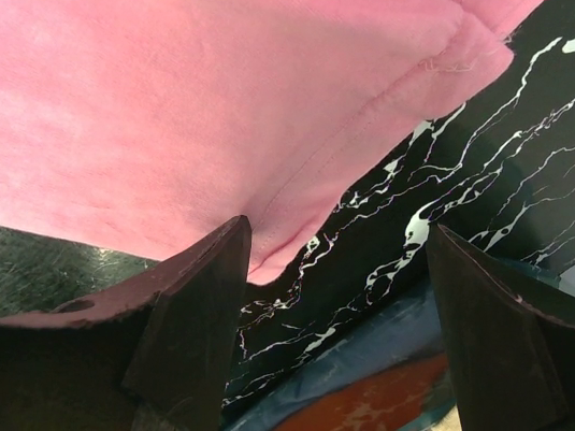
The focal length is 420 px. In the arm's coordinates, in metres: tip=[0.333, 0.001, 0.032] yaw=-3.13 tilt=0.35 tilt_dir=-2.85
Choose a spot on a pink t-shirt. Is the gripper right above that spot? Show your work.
Pink t-shirt: pixel (202, 70)
Spot straight below the gripper: (322, 199)
Gap right in the picture ≈ -0.030 m
Gap up in the picture ≈ 0.058 m
Picture right, in the arm's axes = (cos(yaw), sin(yaw)) = (cos(-3.13), sin(-3.13)) = (-1.000, -0.012)
Picture up, in the arm's axes = (-sin(yaw), cos(yaw)) = (0.012, -1.000)
Move = gap right × picture right + gap up × picture up = -0.030 × (-1.000, -0.012) + 0.058 × (0.012, -1.000) = (0.031, -0.058) m
Target = tip + move = (0.333, 0.001) + (0.031, -0.058) = (0.364, -0.057) m
Length of the move = √(0.031² + (-0.058)²) = 0.066 m
Lined up (within 0.02 m)? 0.066 ≥ 0.02, so no
